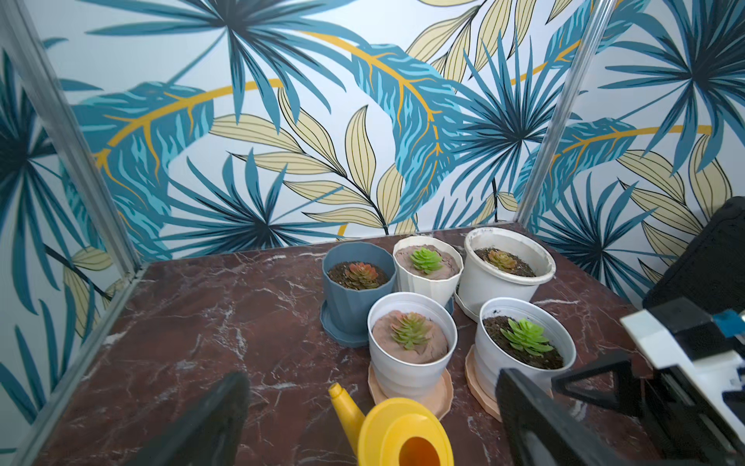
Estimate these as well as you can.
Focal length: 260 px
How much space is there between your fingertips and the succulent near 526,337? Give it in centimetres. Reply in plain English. The gap from the gripper tips to the succulent near 526,337 is around 38.0 cm.
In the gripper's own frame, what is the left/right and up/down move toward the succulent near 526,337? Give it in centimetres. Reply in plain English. To line the gripper up with the succulent near 526,337 in its own frame, it should move 22.7 cm right and 21.5 cm down.
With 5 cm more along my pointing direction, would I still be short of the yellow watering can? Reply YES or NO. YES.
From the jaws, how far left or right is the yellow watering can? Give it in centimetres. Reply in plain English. Measured left/right from the fingertips, the yellow watering can sits 2.8 cm right.
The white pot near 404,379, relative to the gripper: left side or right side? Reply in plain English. Relative to the gripper, the white pot near 404,379 is on the right.
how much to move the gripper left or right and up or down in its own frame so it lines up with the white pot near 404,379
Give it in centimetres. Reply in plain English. In the gripper frame, pointing the fingers straight at the white pot near 404,379 calls for a shift of 4.4 cm right and 23.4 cm down.
